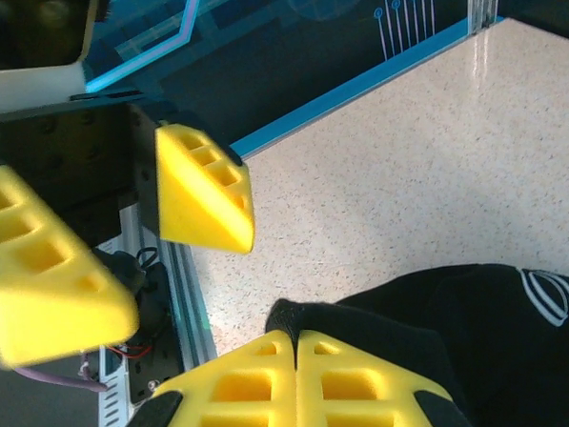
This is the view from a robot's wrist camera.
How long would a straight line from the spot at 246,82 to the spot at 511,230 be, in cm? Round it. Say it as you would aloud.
forty-nine centimetres

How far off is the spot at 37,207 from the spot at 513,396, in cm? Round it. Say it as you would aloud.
thirty-two centimetres

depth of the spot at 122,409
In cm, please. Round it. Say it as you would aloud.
forty-six centimetres

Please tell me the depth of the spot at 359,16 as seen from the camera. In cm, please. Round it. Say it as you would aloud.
sixty-seven centimetres

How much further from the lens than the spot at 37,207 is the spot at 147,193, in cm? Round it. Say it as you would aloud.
seven centimetres

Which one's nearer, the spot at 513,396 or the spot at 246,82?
the spot at 513,396

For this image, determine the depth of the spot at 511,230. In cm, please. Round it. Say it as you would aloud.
forty-three centimetres

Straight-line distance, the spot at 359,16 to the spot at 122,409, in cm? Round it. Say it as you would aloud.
seventy-two centimetres

